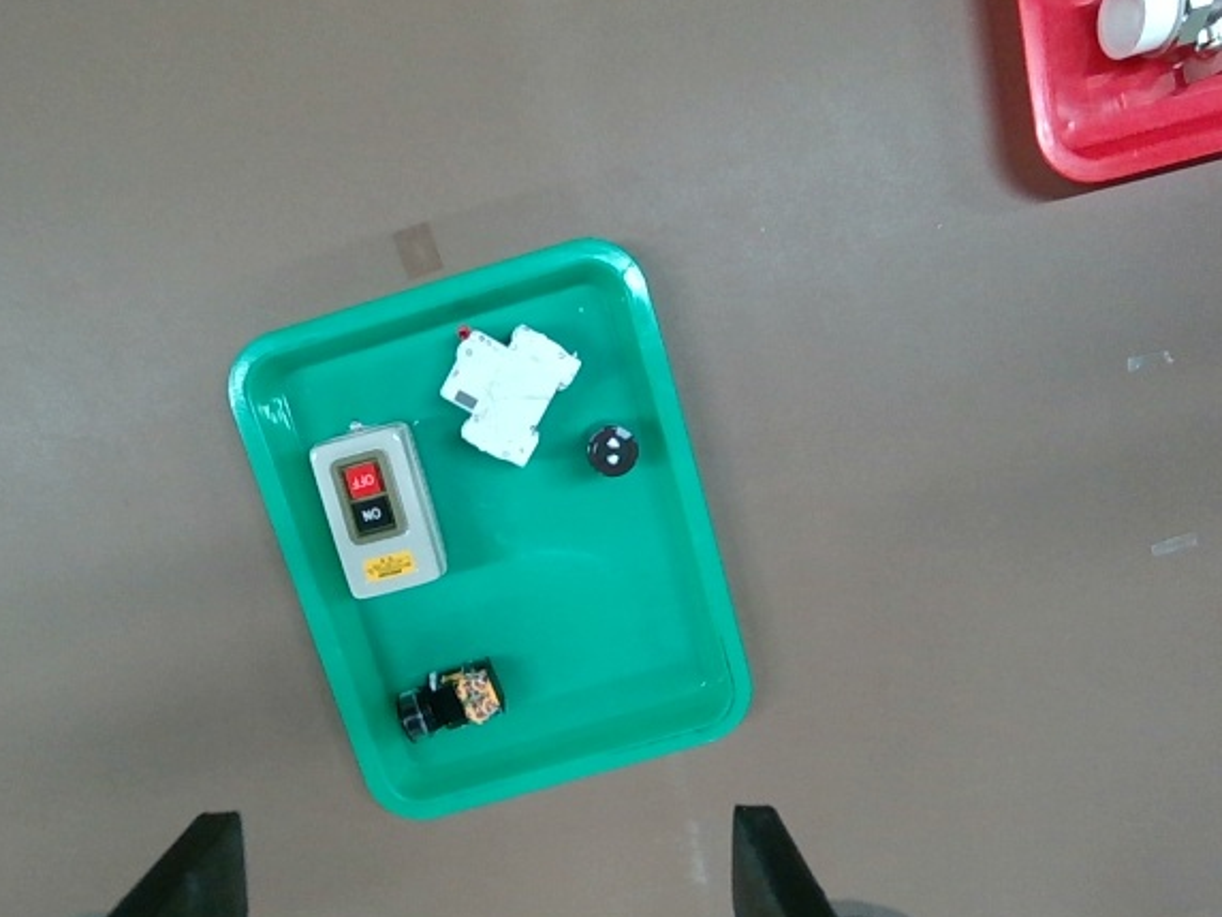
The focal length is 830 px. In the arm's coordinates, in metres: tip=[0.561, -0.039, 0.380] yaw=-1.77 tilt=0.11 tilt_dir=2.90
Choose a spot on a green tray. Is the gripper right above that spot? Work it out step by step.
Green tray: at (584, 578)
Where the gripper would land: (531, 493)
Error right in the picture ≈ 0.034 m
Error up in the picture ≈ -0.057 m
Picture right, in the arm's axes = (cos(yaw), sin(yaw)) = (cos(-1.77), sin(-1.77)) = (-0.198, -0.980)
Picture up, in the arm's axes = (-sin(yaw), cos(yaw)) = (0.980, -0.198)
Move = error right · picture right + error up · picture up = 0.034 · (-0.198, -0.980) + (-0.057) · (0.980, -0.198) = (-0.063, -0.022) m
Goal = tip + move = (0.561, -0.039) + (-0.063, -0.022) = (0.498, -0.061) m
Length of the move = √((-0.063)² + (-0.022)²) = 0.067 m
Lined up (within 0.02 m)? 0.067 ≥ 0.02, so no
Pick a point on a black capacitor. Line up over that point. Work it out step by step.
Black capacitor: at (612, 449)
Where the gripper would land: (531, 493)
Error right in the picture ≈ 0.049 m
Error up in the picture ≈ 0.033 m
Picture right, in the arm's axes = (cos(yaw), sin(yaw)) = (cos(-1.77), sin(-1.77)) = (-0.198, -0.980)
Picture up, in the arm's axes = (-sin(yaw), cos(yaw)) = (0.980, -0.198)
Move = error right · picture right + error up · picture up = 0.049 · (-0.198, -0.980) + 0.033 · (0.980, -0.198) = (0.023, -0.055) m
Goal = tip + move = (0.561, -0.039) + (0.023, -0.055) = (0.584, -0.094) m
Length of the move = √(0.023² + (-0.055)²) = 0.060 m
Lined up already (within 0.02 m)? 0.060 ≥ 0.02, so no
